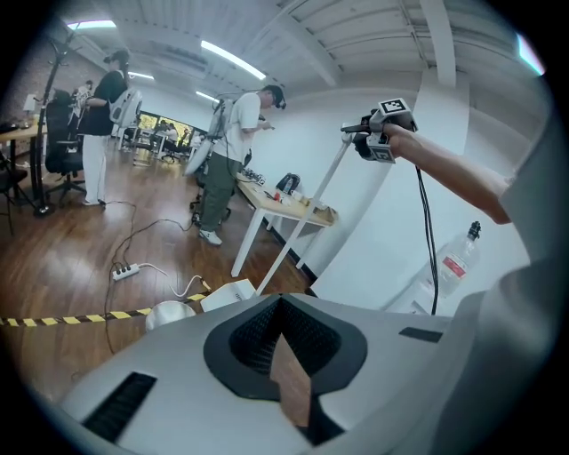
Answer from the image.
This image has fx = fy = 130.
(1) what depth is point (289, 135) at
Spell it out.
Solution: Two hundred thirty-nine centimetres.
(2) Who's farther from the camera here, point (283, 208) or point (290, 103)?
Solution: Point (290, 103).
(3) What's the camera's distance to point (280, 236)? Spell it out.
Solution: Two hundred nineteen centimetres.
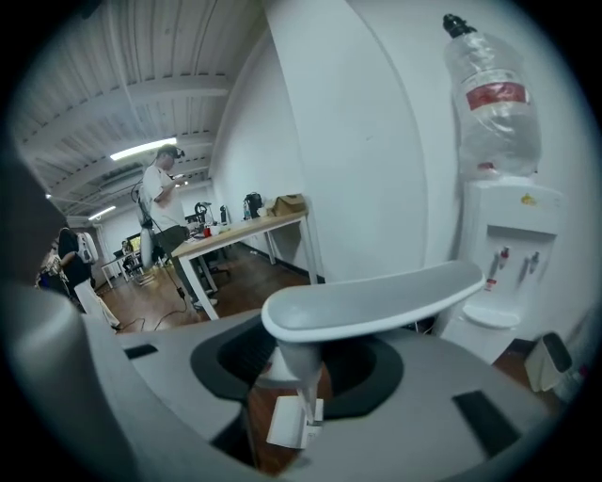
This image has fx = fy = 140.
(4) what depth is point (333, 260) at
Spell it out.
Solution: Eighty centimetres.
(5) Who's farther from the camera here, point (308, 178) or point (205, 161)?
Solution: Point (205, 161).
(6) What's the camera's distance to point (365, 224)? Spell it out.
Solution: Fifty-eight centimetres.
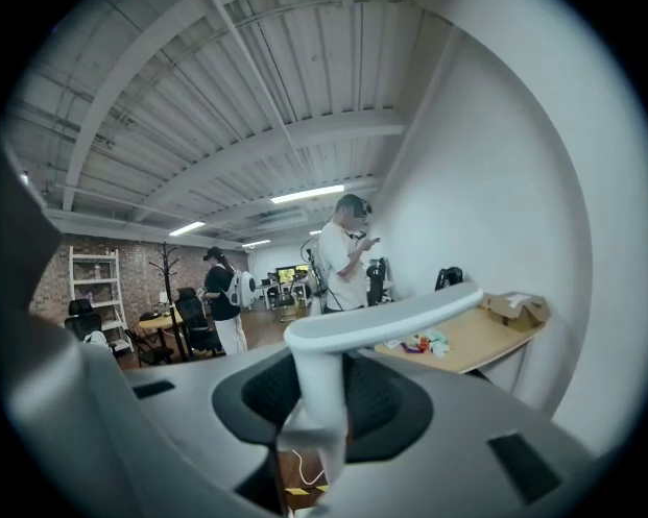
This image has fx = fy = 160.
(7) what depth is point (291, 208) at
Spell it out.
Solution: Four hundred forty-eight centimetres.
(8) Who's farther from the camera here, point (223, 139) or point (450, 355)?
Solution: Point (223, 139).
(9) What's the camera's distance to point (196, 167)? Spell it out.
Solution: One hundred eighty-one centimetres.
